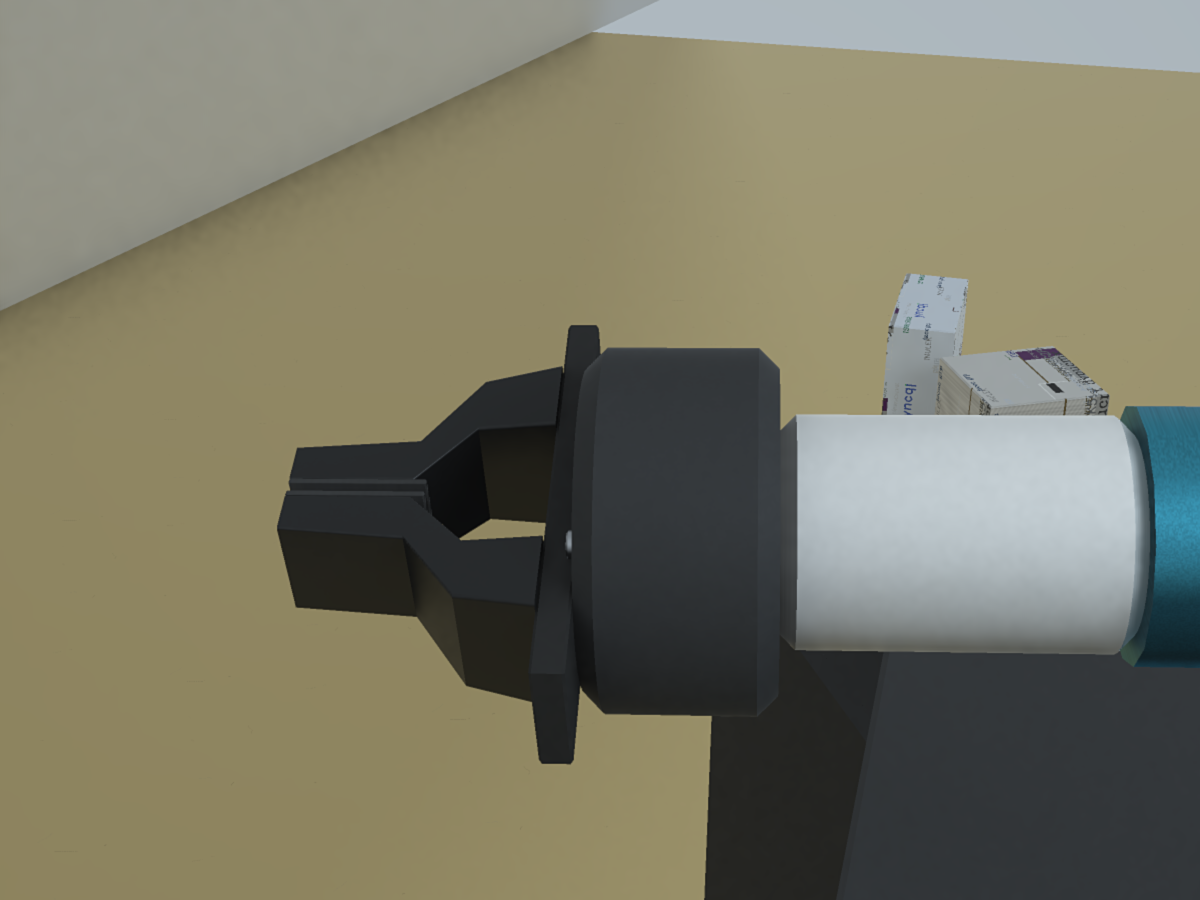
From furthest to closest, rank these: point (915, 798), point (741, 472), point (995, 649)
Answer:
point (915, 798) → point (995, 649) → point (741, 472)

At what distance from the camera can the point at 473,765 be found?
204.4 cm

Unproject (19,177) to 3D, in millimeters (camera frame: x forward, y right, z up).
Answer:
(3118, -938, 441)

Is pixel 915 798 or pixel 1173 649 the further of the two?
pixel 915 798

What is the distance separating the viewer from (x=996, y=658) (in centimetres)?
59.7

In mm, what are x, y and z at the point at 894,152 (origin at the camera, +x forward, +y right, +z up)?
(3919, 598, 604)

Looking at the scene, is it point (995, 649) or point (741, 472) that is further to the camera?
point (995, 649)

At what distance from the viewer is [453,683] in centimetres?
218.3

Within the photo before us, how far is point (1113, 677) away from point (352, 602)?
1.025ft

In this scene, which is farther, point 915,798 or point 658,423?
point 915,798

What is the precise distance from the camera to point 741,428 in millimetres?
322

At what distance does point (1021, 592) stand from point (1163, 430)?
3.7 centimetres

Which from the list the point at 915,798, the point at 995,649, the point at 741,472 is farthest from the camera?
the point at 915,798

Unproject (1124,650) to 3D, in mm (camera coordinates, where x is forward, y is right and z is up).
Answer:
(348, 95, -36)

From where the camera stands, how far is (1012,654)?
1.965ft

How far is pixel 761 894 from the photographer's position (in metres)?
1.311

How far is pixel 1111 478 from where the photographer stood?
1.071 ft

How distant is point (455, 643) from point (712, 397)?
62 millimetres

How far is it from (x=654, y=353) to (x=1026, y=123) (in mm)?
3925

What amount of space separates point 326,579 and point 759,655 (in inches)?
3.20

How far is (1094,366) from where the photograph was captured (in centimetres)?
297.8

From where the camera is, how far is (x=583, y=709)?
2.139 meters

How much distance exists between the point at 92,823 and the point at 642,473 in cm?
175.3
